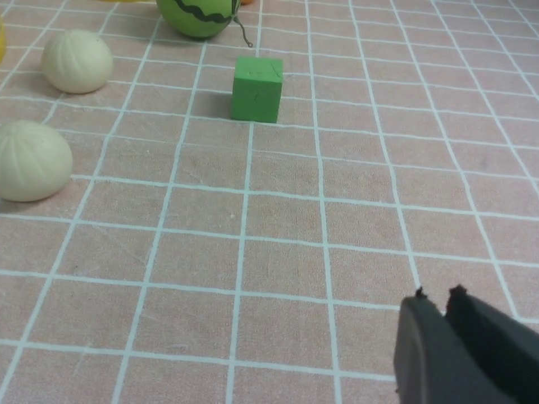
(1) Quick one: depth of the green cube? No need to be exact.
Solution: Roughly 37 cm
(2) 6.3 cm: is the green cube wider than that?
Solution: No
